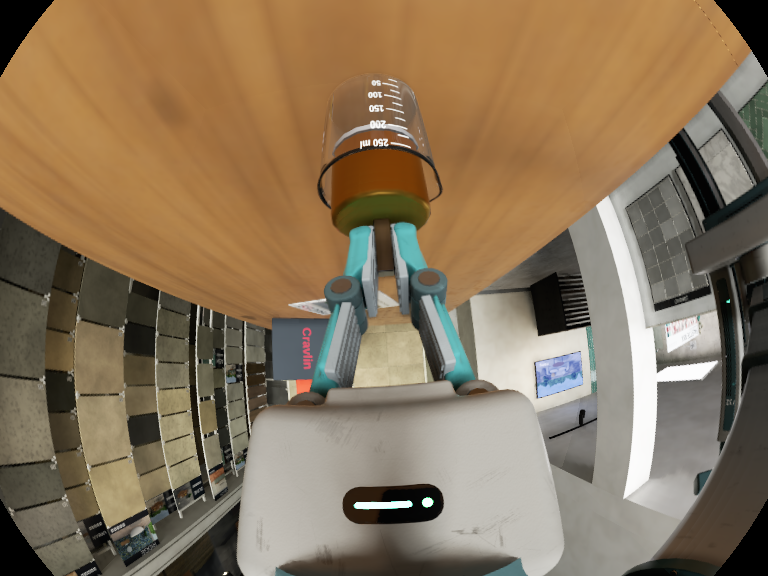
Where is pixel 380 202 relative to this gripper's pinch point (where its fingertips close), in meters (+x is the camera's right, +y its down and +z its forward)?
(-0.002, -0.025, -0.014)

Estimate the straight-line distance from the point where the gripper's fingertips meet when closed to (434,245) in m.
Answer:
0.308

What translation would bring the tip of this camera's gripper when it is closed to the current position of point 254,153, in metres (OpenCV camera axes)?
(-0.115, -0.103, 0.057)

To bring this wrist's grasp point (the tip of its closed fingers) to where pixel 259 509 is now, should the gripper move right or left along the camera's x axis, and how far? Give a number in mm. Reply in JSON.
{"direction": "left", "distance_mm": 26}

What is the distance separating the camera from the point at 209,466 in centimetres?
237.8

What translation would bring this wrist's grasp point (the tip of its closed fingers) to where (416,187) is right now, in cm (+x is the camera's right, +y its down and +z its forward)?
(1.6, -3.4, -1.3)

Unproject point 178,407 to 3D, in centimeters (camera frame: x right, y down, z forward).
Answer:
(-244.4, 142.1, 224.0)

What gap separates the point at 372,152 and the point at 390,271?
61 millimetres

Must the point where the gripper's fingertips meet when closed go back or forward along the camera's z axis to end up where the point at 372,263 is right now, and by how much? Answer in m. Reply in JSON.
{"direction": "back", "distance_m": 0.019}

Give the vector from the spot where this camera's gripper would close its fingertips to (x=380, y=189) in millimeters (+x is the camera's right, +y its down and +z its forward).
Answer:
(-2, -30, -21)

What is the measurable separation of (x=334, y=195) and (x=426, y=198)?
4.7cm

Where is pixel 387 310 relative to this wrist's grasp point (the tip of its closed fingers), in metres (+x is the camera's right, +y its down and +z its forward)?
(0.013, 0.099, 0.848)

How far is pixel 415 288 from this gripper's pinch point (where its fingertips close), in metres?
0.041

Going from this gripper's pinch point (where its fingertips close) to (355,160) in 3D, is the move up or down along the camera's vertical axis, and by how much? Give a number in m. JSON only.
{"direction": "up", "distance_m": 0.049}

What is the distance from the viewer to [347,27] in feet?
0.323

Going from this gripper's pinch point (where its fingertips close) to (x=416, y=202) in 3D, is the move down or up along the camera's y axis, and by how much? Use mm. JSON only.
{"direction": "up", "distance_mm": 26}

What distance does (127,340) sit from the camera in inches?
67.25

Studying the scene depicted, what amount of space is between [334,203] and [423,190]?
46mm

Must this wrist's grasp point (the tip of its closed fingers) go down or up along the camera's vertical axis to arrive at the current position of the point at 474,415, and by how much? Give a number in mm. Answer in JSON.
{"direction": "down", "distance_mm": 43}

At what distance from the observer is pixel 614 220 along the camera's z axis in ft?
5.177
